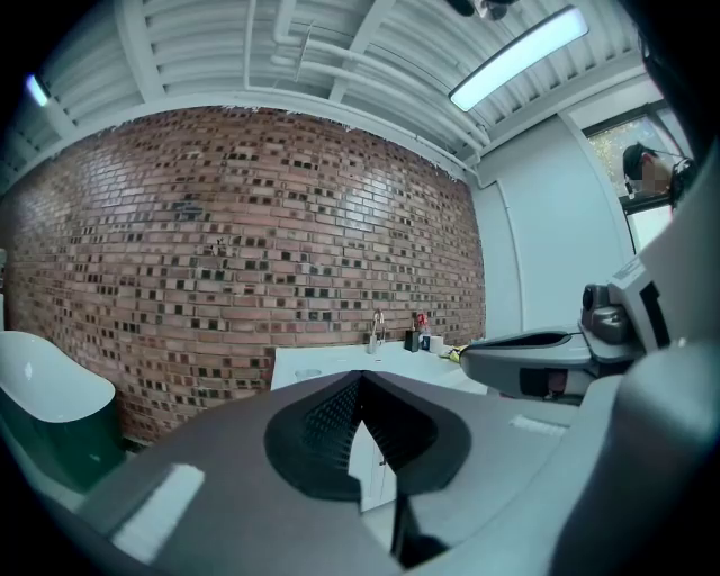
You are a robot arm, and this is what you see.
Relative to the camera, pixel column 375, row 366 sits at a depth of 29.8in.
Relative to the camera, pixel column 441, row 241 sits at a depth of 52.8in.
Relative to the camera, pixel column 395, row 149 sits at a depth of 50.4in.
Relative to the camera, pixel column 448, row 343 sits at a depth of 49.7in.
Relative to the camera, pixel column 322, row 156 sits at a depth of 38.2in.
